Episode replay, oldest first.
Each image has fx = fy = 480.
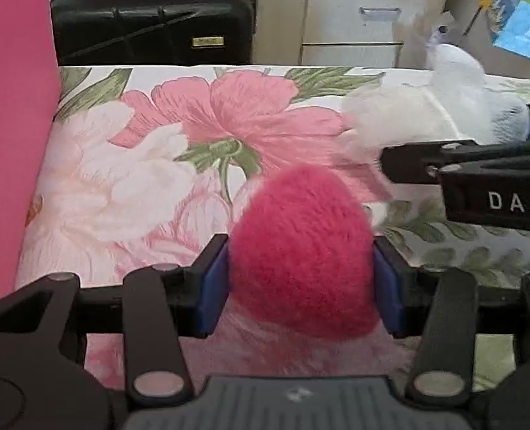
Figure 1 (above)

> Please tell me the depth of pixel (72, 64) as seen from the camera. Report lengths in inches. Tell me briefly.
Close to 27.6 inches.
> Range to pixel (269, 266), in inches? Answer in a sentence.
It's 5.4 inches away.
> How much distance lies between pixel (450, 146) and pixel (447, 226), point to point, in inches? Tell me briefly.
About 2.7 inches apart.
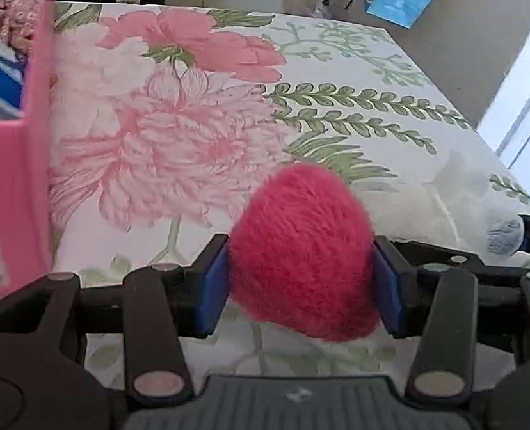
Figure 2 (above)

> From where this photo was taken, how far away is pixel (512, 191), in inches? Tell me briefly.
Somewhere near 14.3 inches.
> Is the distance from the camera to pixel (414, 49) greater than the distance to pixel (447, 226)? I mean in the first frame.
Yes
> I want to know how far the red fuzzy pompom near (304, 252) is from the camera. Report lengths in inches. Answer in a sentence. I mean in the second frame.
I'd estimate 5.2 inches.
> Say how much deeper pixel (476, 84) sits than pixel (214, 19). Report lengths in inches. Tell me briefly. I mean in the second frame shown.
Roughly 12.6 inches.
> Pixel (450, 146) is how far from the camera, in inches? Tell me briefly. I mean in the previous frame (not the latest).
Looks like 6.9 inches.
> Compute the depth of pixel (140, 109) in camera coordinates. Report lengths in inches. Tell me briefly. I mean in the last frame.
Roughly 12.6 inches.
